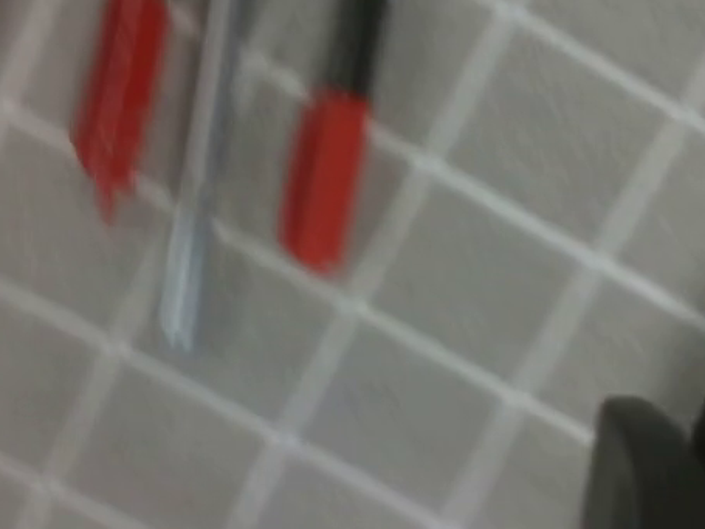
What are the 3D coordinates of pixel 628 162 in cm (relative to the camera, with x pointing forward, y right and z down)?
(23.4, 6.8, -2.5)

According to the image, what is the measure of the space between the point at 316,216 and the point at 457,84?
0.047 m

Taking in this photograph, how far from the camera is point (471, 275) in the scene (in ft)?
0.786

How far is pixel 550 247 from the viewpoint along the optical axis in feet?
0.783

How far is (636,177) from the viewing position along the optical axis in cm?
23.5

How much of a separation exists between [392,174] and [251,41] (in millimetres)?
48

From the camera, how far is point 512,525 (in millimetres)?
252

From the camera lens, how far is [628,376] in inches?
9.63

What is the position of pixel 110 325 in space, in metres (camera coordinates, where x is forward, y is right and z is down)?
(0.240, -0.063, 0.016)

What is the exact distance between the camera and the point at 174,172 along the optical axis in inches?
9.20

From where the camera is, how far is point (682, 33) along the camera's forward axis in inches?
9.01

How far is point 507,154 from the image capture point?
235 mm

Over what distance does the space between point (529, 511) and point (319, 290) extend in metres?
0.082

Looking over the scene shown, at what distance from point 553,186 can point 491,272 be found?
2.6cm

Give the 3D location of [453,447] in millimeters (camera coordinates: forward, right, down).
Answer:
(248, 27, 48)

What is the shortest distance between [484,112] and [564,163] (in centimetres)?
2.4

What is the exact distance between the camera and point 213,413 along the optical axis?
0.245 meters

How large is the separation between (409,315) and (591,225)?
0.050 metres
